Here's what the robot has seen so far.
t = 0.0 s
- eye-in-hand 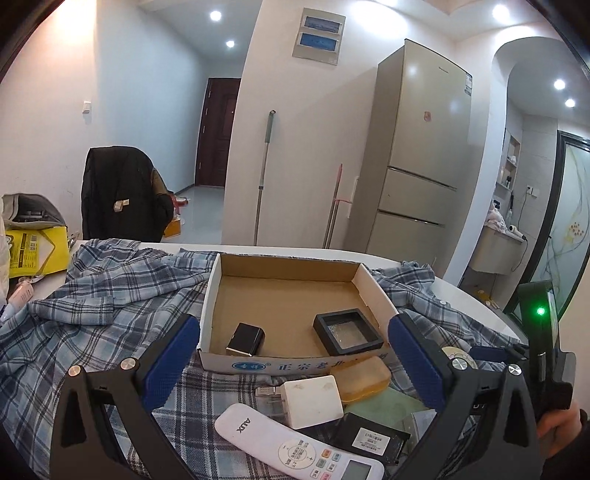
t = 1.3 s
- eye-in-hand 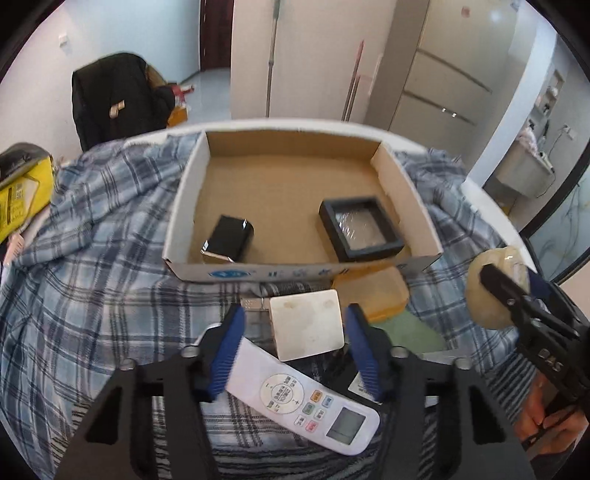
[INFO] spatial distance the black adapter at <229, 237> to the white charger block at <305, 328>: 0.090 metres
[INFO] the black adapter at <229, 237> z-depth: 0.173 metres
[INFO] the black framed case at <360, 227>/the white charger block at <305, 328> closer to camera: the white charger block
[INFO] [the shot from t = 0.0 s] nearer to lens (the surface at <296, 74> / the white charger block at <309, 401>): the white charger block at <309, 401>
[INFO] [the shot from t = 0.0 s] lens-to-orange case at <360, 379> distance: 0.186 metres
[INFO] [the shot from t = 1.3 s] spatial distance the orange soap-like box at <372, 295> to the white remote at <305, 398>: 0.089 metres
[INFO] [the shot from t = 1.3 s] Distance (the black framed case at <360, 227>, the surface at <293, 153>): 0.135 metres
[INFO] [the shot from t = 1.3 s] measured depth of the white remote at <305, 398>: 0.128 metres
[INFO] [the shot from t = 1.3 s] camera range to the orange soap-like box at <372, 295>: 0.161 metres
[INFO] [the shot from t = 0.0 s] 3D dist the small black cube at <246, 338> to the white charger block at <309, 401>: 0.088 metres
